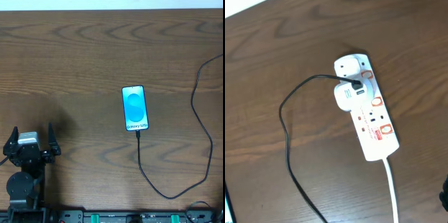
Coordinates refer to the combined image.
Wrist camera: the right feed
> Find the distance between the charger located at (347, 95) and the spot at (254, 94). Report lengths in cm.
22.5
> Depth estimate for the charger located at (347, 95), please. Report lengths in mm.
419
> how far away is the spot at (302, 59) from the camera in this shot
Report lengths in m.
0.506
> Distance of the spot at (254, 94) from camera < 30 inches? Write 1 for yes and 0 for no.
1
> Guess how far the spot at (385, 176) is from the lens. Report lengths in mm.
447
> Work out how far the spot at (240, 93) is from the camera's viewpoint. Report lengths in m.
0.521
